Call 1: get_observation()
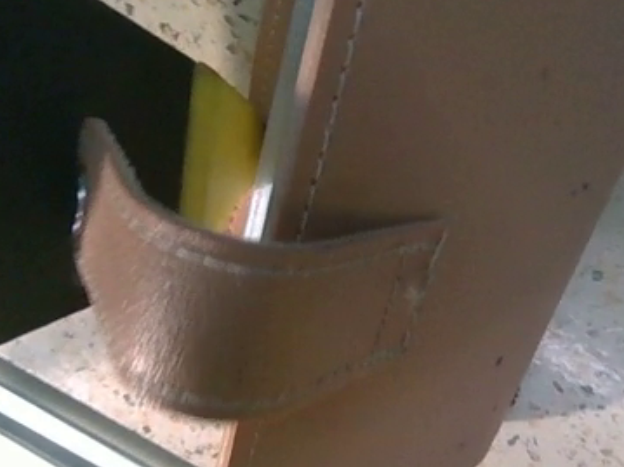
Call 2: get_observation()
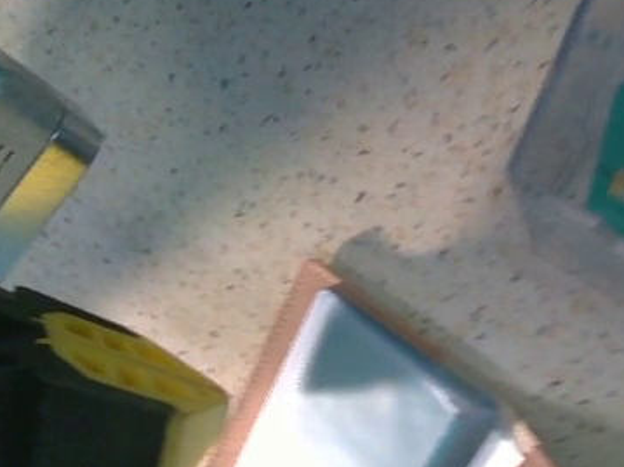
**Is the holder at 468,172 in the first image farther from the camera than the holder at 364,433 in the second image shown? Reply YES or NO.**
NO

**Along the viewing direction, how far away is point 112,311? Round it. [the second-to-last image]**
0.08 m

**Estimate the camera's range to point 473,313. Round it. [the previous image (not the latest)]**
0.11 m

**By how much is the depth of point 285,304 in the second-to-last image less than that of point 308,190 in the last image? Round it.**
0.16 m

